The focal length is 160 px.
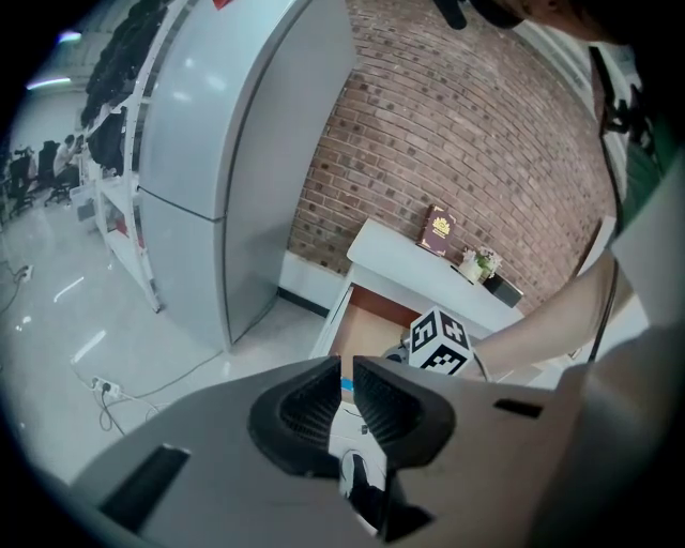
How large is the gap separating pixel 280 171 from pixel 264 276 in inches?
20.51

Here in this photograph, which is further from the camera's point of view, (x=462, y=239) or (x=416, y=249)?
(x=462, y=239)

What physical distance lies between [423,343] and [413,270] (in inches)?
10.36

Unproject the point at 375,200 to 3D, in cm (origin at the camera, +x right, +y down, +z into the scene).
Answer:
(16.5, -38.4, 79.1)

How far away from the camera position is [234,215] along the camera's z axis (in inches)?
15.99

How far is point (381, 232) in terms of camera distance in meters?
0.654

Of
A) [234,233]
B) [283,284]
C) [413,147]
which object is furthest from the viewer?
[283,284]

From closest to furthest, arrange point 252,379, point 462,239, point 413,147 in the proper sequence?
point 252,379 → point 413,147 → point 462,239

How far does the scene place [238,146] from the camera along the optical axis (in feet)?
0.929

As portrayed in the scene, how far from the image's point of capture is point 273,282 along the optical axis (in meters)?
0.961

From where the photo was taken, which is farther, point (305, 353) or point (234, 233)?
point (305, 353)

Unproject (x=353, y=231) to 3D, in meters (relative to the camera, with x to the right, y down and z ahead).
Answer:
(0.057, -0.238, 0.888)

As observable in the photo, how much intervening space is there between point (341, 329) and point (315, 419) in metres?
0.411

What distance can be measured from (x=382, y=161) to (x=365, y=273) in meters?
0.654

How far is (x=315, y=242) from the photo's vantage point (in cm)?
95.9

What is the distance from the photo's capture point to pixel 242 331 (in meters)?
0.768

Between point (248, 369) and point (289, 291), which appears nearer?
point (248, 369)

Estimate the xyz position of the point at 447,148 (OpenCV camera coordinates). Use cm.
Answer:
(51.7, -62.5, 59.4)

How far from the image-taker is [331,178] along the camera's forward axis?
776 mm

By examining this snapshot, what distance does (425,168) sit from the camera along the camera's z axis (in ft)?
2.190

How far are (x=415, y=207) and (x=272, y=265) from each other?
83.1 centimetres

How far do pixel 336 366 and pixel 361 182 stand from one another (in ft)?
2.818

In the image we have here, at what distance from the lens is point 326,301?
1.073 m
